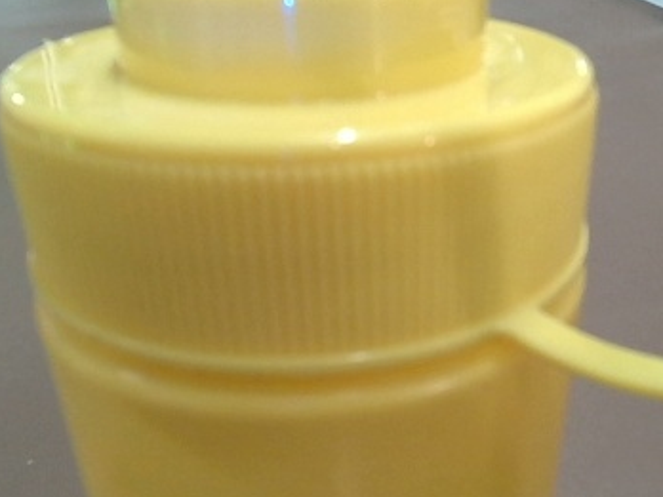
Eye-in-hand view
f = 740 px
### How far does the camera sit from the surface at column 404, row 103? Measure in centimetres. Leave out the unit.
6.7

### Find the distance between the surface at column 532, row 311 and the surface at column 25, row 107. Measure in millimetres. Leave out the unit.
53

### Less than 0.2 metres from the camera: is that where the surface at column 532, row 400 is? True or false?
True.

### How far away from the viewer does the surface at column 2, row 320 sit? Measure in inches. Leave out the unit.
14.3

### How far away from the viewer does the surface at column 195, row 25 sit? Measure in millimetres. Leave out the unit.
68

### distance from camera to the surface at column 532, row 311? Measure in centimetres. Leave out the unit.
7.5

